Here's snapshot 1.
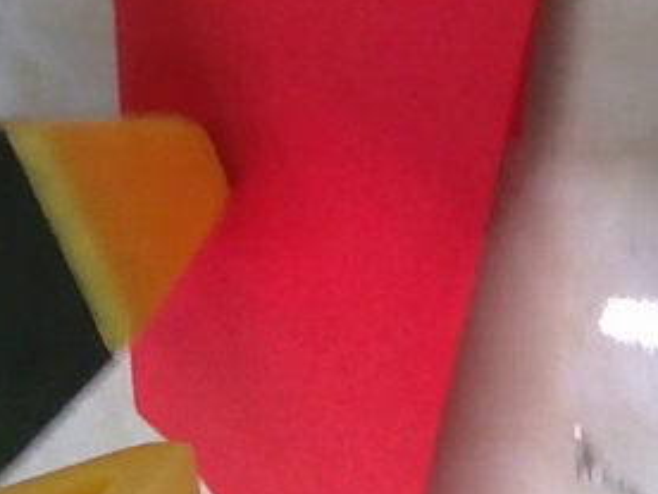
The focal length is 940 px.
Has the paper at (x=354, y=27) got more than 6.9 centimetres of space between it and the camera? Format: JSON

{"answer": true}

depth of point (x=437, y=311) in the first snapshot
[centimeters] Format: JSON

{"answer_cm": 13.7}

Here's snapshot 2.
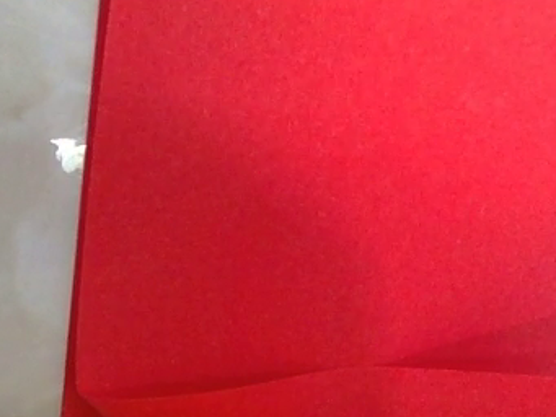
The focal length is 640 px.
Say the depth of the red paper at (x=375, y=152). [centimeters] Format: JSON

{"answer_cm": 8.8}

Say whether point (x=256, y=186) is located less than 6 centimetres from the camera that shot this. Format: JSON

{"answer": false}

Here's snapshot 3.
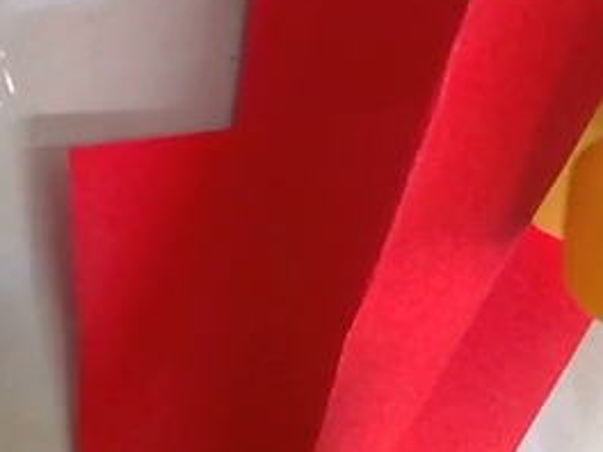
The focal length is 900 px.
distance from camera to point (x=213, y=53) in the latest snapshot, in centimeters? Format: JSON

{"answer_cm": 9.0}

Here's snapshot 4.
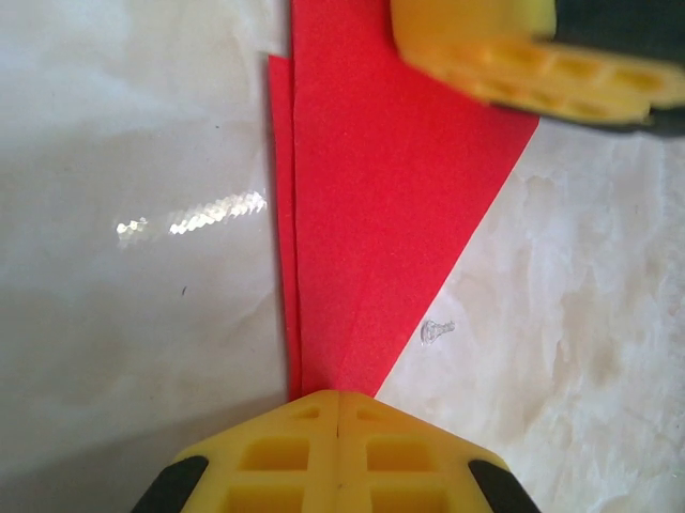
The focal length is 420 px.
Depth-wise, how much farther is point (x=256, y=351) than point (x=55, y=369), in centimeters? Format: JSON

{"answer_cm": 2.0}

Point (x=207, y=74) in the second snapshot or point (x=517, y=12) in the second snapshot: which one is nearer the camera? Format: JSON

{"answer": "point (x=207, y=74) in the second snapshot"}

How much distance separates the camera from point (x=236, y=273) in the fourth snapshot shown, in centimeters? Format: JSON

{"answer_cm": 8.2}

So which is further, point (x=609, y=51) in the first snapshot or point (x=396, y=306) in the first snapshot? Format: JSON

{"answer": "point (x=396, y=306) in the first snapshot"}

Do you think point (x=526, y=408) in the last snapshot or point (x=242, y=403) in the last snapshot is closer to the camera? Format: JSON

{"answer": "point (x=242, y=403) in the last snapshot"}

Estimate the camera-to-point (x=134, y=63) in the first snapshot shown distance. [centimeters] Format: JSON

{"answer_cm": 17.4}

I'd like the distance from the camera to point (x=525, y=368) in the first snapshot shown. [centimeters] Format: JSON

{"answer_cm": 12.9}

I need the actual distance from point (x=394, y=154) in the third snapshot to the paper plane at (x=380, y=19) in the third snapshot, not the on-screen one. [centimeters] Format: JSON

{"answer_cm": 1.3}

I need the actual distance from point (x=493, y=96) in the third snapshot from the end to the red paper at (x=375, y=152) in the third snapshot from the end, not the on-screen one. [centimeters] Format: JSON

{"answer_cm": 2.3}

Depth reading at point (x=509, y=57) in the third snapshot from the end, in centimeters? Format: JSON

{"answer_cm": 9.7}

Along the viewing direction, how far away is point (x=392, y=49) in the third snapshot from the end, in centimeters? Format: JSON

{"answer_cm": 8.7}

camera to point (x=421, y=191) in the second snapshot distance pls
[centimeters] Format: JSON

{"answer_cm": 9.3}

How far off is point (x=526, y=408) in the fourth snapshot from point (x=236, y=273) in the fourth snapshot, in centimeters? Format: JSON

{"answer_cm": 12.0}

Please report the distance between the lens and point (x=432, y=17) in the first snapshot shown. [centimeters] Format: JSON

{"answer_cm": 12.1}

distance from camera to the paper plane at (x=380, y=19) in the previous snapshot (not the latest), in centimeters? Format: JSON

{"answer_cm": 8.9}

